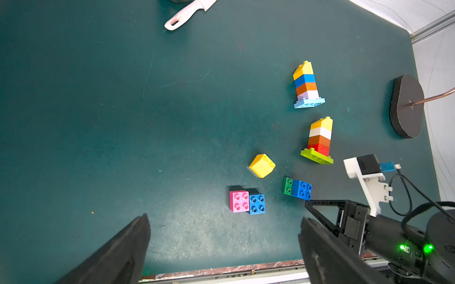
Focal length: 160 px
Compute the depth of the pink square lego brick seen at (239,197) in camera coordinates.
A. 28.5 centimeters B. 20.0 centimeters
Answer:
A.
Compute the depth of the yellow brick seen at (263,166) in camera coordinates.
A. 19.8 centimeters B. 45.5 centimeters C. 30.0 centimeters
Answer:
C.
Compute the depth of the blue brick seen at (256,198) in camera coordinates.
A. 16.5 centimeters B. 29.7 centimeters
Answer:
B.
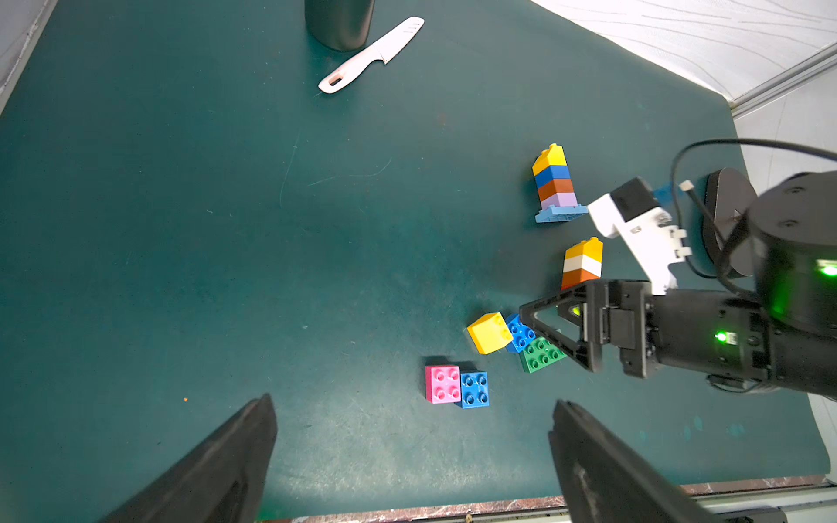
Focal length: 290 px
Compute the depth of the green brick seen at (542,353) in camera coordinates.
A. 15.5 centimeters B. 74.2 centimeters C. 33.9 centimeters D. 162.3 centimeters
Answer:
C.
Compute the depth of the yellow brick seen at (489,333) in camera coordinates.
A. 31.7 centimeters B. 44.8 centimeters C. 63.2 centimeters D. 89.2 centimeters
Answer:
A.
Compute the depth of the blue brick seen at (475,380) in camera coordinates.
A. 19.5 centimeters B. 12.3 centimeters C. 49.5 centimeters D. 31.1 centimeters
Answer:
D.
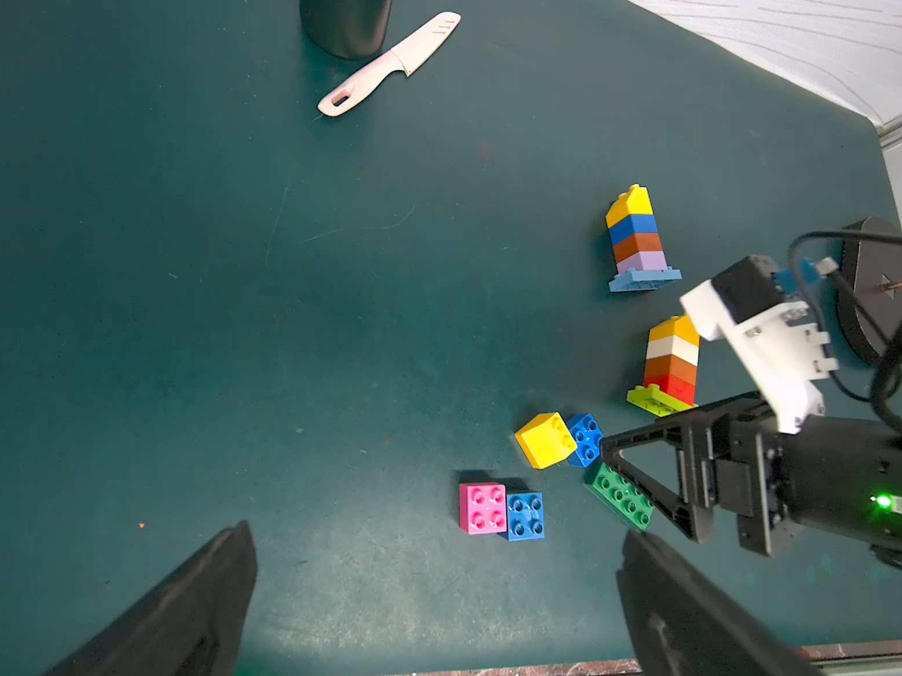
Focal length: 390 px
Compute the depth of the yellow brick seen at (546,440) in camera coordinates.
A. 31.2 centimeters B. 43.9 centimeters
Answer:
A.
Compute the depth of the pink brick seen at (481,496) in camera coordinates.
A. 119.5 centimeters B. 59.5 centimeters C. 29.6 centimeters D. 239.9 centimeters
Answer:
C.
Compute the depth of the green brick seen at (607,484) in camera coordinates.
A. 32.8 centimeters B. 67.2 centimeters C. 7.8 centimeters D. 16.0 centimeters
Answer:
A.
